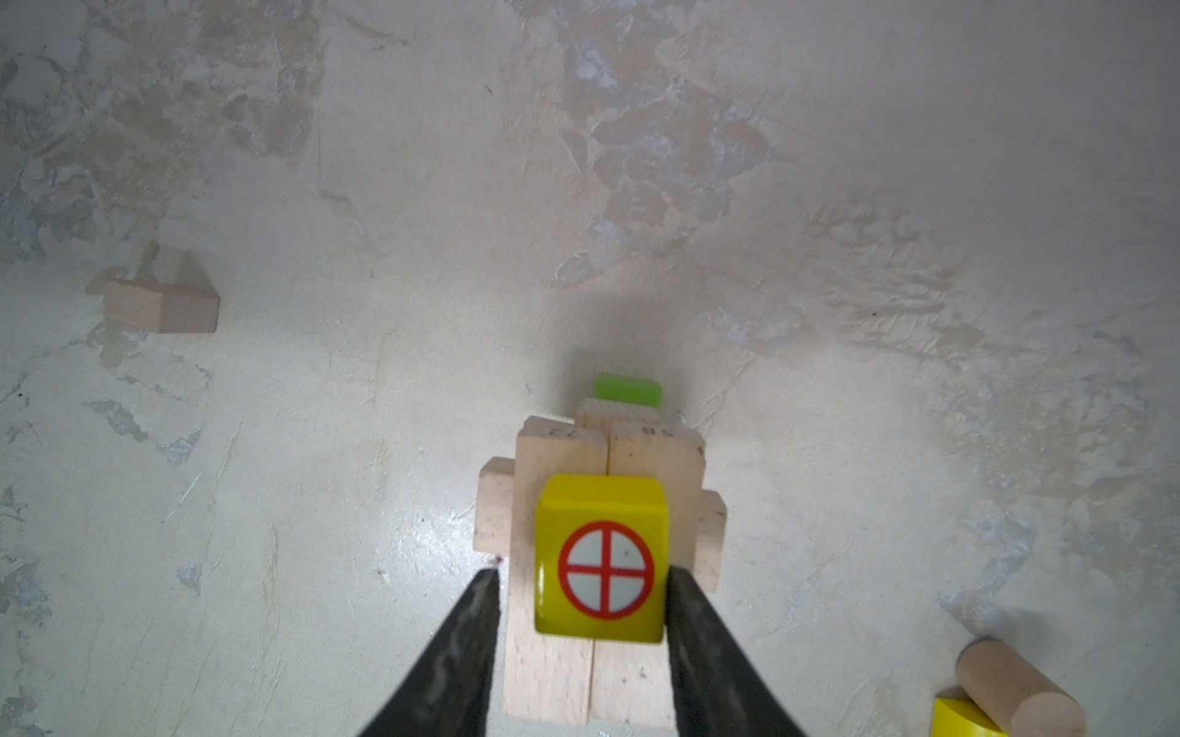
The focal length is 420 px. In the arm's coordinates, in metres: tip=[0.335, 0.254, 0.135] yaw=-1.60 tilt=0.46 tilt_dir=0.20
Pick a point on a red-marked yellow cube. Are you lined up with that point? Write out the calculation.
Red-marked yellow cube: pixel (600, 554)
Spot straight below the gripper: (578, 600)
Gap right in the picture ≈ 0.005 m
Gap up in the picture ≈ 0.012 m
Picture right, in the arm's axes = (cos(yaw), sin(yaw)) = (cos(-1.60), sin(-1.60)) = (-0.029, -1.000)
Picture up, in the arm's axes = (-sin(yaw), cos(yaw)) = (1.000, -0.029)
Move = gap right × picture right + gap up × picture up = 0.005 × (-0.029, -1.000) + 0.012 × (1.000, -0.029) = (0.012, -0.005) m
Target = tip + move = (0.335, 0.254) + (0.012, -0.005) = (0.347, 0.249) m
Length of the move = √(0.012² + (-0.005)²) = 0.013 m
Lined up (within 0.02 m)? 0.013 < 0.02, so yes
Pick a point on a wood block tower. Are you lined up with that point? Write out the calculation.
Wood block tower: pixel (652, 459)
Spot straight below the gripper: (578, 600)
Gap right in the picture ≈ 0.017 m
Gap up in the picture ≈ 0.027 m
Picture right, in the arm's axes = (cos(yaw), sin(yaw)) = (cos(-1.60), sin(-1.60)) = (-0.029, -1.000)
Picture up, in the arm's axes = (-sin(yaw), cos(yaw)) = (1.000, -0.029)
Move = gap right × picture right + gap up × picture up = 0.017 × (-0.029, -1.000) + 0.027 × (1.000, -0.029) = (0.027, -0.018) m
Target = tip + move = (0.335, 0.254) + (0.027, -0.018) = (0.362, 0.236) m
Length of the move = √(0.027² + (-0.018)²) = 0.032 m
Lined up (within 0.02 m)? 0.032 ≥ 0.02, so no
